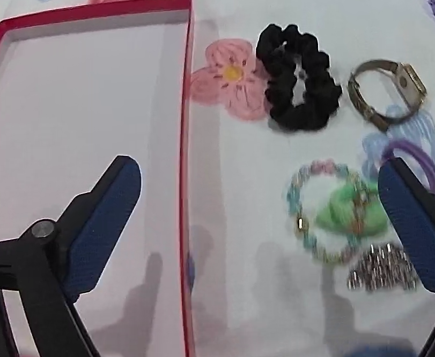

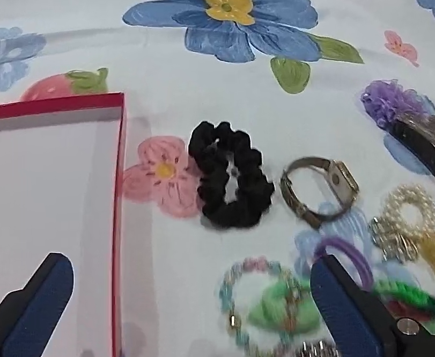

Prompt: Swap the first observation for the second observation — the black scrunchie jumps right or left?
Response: left

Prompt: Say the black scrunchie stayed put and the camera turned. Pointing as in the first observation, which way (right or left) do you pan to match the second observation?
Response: right

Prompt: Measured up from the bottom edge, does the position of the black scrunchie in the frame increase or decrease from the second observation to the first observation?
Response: increase

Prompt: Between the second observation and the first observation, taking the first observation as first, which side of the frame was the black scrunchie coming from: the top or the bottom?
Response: the top

